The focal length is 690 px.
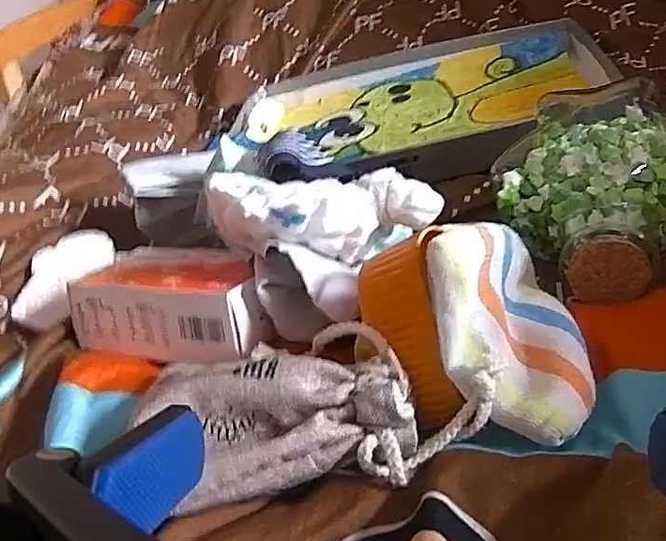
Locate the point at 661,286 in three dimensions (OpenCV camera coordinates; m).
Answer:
(0.176, 0.010, 0.345)

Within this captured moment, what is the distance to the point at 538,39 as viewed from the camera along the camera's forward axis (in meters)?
0.69

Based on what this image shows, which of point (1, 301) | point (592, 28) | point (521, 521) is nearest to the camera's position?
point (521, 521)

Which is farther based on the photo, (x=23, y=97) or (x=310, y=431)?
(x=23, y=97)

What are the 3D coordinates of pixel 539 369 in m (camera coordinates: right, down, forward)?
(0.091, 0.045, 0.297)

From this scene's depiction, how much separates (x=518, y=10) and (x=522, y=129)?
338 mm

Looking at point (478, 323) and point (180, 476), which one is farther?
point (478, 323)

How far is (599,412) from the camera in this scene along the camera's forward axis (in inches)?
11.32

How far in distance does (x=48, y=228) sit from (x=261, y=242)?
0.804ft

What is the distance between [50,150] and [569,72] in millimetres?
540

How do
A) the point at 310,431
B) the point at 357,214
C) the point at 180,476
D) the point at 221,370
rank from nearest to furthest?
the point at 180,476 < the point at 310,431 < the point at 221,370 < the point at 357,214

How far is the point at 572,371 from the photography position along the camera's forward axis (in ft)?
0.96

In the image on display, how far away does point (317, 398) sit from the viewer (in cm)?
29.9

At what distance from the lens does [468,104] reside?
2.108 ft

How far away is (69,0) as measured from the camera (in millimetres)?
1142

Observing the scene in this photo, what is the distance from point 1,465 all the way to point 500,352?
289 mm

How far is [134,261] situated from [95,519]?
38.8cm

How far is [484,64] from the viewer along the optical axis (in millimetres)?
701

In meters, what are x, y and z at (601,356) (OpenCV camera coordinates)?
(0.130, 0.043, 0.319)

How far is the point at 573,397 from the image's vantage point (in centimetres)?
28.2

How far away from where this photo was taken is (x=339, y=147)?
2.121 feet

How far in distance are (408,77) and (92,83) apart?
0.43m

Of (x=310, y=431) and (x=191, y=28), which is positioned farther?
(x=191, y=28)
